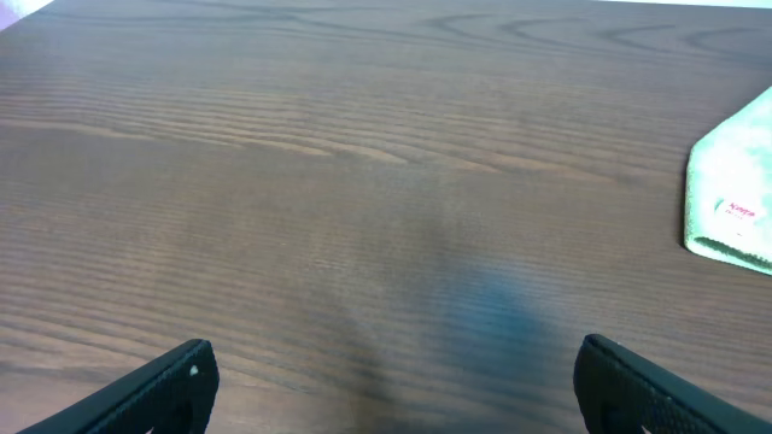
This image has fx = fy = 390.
Query: What left-right shift would put the TCP in line with the cloth at (x=727, y=233)? Give it in cm.
Result: 23.0 right
Query: Distance of the cloth at (x=727, y=233) from the lens? Give it in cm. Number only.
Result: 26.2
